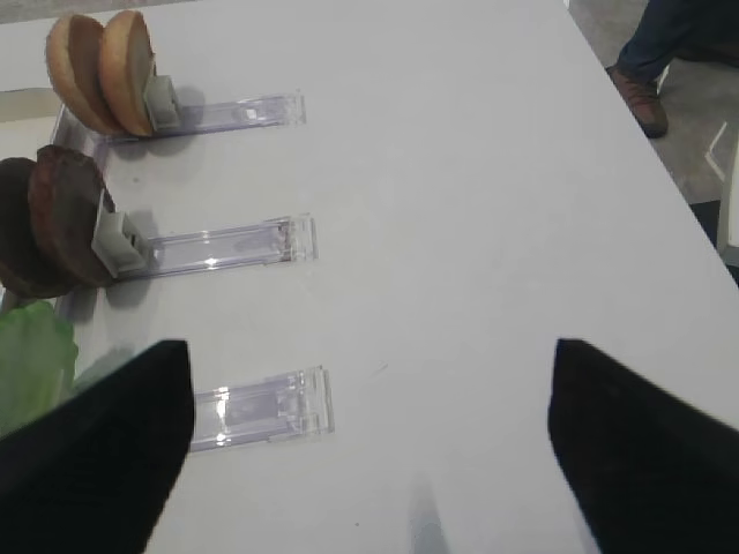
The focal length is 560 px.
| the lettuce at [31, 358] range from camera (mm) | 280 |
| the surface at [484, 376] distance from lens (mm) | 344 |
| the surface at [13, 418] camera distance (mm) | 263 |
